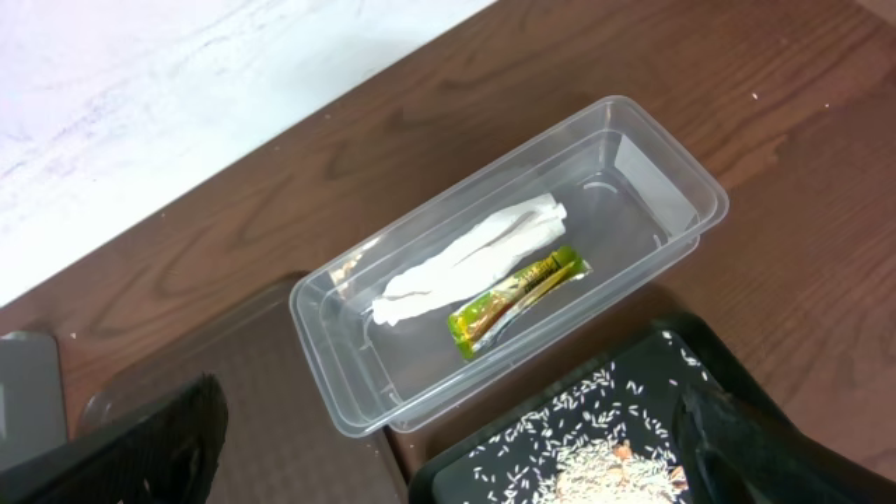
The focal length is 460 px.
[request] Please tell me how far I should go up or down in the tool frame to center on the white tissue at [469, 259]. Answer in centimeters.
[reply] Down by 11.0 cm.
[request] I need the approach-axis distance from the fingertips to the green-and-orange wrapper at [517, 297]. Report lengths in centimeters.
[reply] Around 27.5 cm.
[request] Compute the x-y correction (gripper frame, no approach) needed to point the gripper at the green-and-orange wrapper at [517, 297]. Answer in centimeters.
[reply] Right by 6.2 cm, down by 13.2 cm.
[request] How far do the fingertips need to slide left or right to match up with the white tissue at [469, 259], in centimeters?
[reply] Right by 2.1 cm.
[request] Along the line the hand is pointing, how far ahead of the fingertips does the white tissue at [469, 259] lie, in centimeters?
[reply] Around 30.4 cm.
